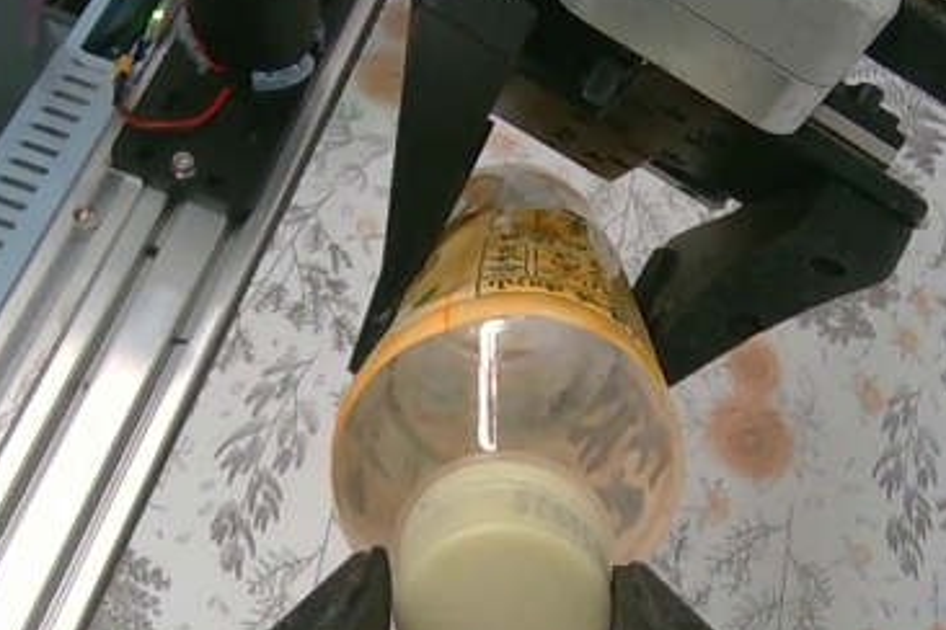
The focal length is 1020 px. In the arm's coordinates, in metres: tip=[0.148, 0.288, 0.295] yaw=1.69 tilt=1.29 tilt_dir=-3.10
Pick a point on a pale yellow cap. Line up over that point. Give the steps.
Pale yellow cap: pixel (500, 582)
Going straight down, the gripper lands at: (497, 583)
Gap right in the image ≈ -0.003 m
Gap up in the image ≈ -0.005 m
Image right, in the arm's axes = (cos(yaw), sin(yaw)) = (cos(1.69), sin(1.69)) = (-0.119, 0.993)
Image up, in the arm's axes = (-sin(yaw), cos(yaw)) = (-0.993, -0.119)
Move = gap right · image right + gap up · image up = -0.003 · (-0.119, 0.993) + (-0.005) · (-0.993, -0.119) = (0.005, -0.002) m
Target = tip + move = (0.148, 0.288) + (0.005, -0.002) = (0.153, 0.286) m
Distance to move = √(0.005² + (-0.002)²) = 0.005 m
Lined up already (within 0.02 m)? 0.005 < 0.02, so yes
